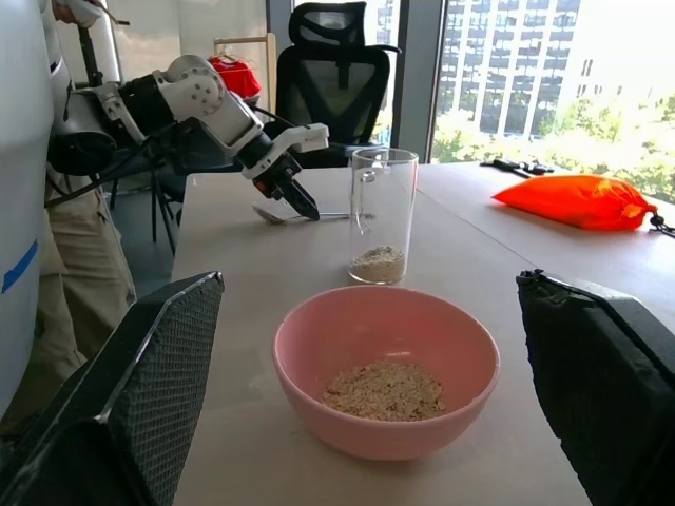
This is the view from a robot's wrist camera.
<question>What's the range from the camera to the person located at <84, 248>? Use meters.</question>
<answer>0.875 meters.</answer>
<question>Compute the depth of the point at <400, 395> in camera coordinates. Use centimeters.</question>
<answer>27.9 centimeters.</answer>
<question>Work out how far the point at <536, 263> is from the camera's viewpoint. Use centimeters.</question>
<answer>48.2 centimeters.</answer>
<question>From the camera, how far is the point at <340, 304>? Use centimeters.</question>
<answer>31.4 centimeters.</answer>
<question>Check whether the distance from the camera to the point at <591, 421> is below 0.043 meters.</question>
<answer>No.</answer>
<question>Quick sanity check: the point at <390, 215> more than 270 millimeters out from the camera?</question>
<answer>Yes.</answer>
